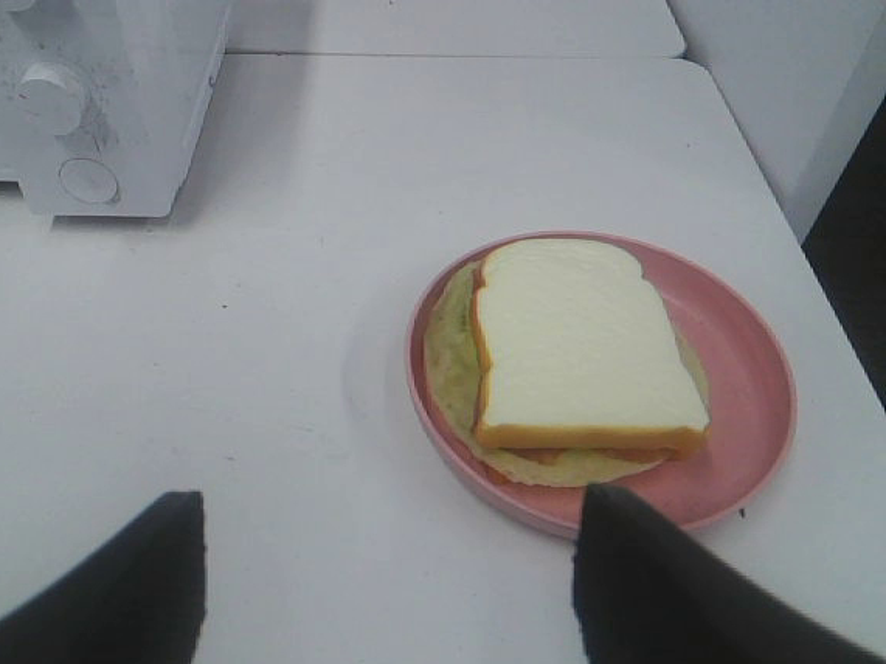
Question: In 3D, how far are the fingertips from the sandwich @ [584, 349]?
[A] 81.5 inches [B] 22.5 inches [C] 42.8 inches [D] 11.8 inches
Answer: [D] 11.8 inches

Question: Camera view: the plate @ [739, 365] left or right of the gripper?
[A] right [B] left
Answer: [A] right

Question: The plate @ [739, 365] is how far from the camera?
[A] 11.0 inches [B] 17.6 inches
Answer: [B] 17.6 inches

